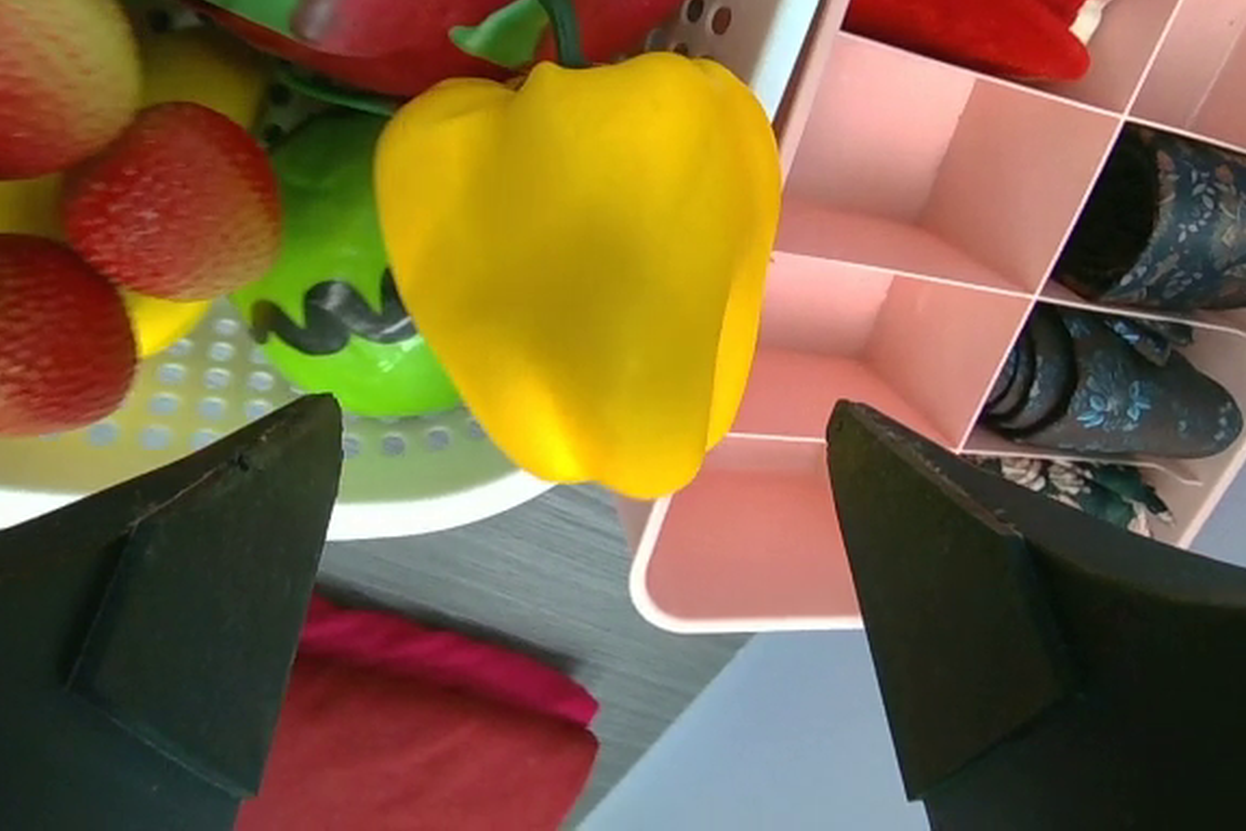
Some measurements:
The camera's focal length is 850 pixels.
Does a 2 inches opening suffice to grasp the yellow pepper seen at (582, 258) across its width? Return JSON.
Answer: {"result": false}
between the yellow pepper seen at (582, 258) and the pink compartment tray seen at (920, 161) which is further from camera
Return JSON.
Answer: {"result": "pink compartment tray"}
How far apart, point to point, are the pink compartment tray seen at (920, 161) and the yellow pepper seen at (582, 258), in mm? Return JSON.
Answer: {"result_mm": 217}
